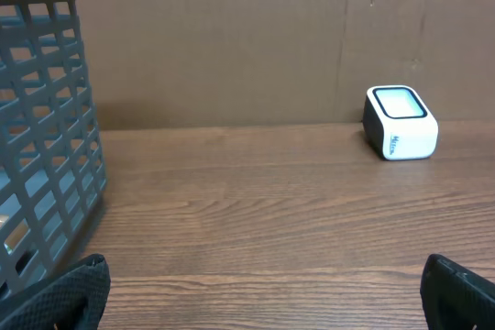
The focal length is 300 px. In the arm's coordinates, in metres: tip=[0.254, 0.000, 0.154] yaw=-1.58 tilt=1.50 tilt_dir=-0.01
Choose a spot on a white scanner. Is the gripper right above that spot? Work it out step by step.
White scanner: pixel (402, 121)
Where the gripper would land: below the picture
Error right in the picture: about 0.226 m
Error up in the picture: about 0.374 m
Picture right, in the arm's axes = (cos(yaw), sin(yaw)) = (cos(-1.58), sin(-1.58)) = (-0.009, -1.000)
Picture up, in the arm's axes = (-sin(yaw), cos(yaw)) = (1.000, -0.009)
Move = error right * picture right + error up * picture up = 0.226 * (-0.009, -1.000) + 0.374 * (1.000, -0.009) = (0.372, -0.229) m
Target = tip + move = (0.254, 0.000) + (0.372, -0.229) = (0.626, -0.229) m
Distance to move = sqrt(0.372^2 + (-0.229)^2) = 0.437 m
Lined up (within 0.02 m)? 0.437 >= 0.02, so no
